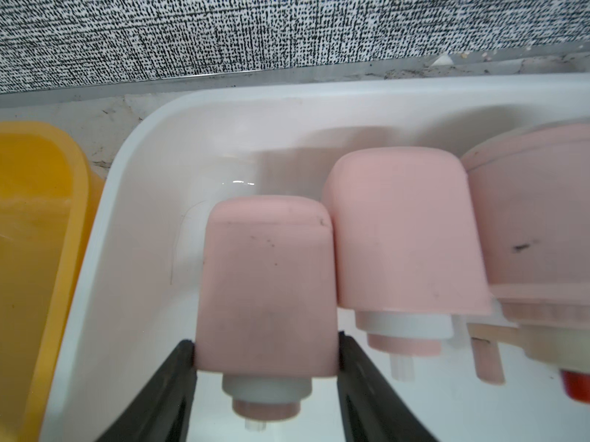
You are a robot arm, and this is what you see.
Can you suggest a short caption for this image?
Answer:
Pale pink objects in a white tray, seen from a gripper's camera.
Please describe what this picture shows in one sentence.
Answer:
Dark gripper fingers reach toward pale pink objects with white collars in a white tray, with part of a yellow container to the left and a speckled grey surface along the top.
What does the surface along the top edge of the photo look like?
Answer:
It has a fine, speckled black-and-white texture, a bit like woven fabric.
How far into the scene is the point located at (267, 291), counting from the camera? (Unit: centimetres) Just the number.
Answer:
8.8
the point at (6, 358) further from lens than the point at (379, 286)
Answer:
Yep
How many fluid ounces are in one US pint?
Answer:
One US pint is 16 US fluid ounces.
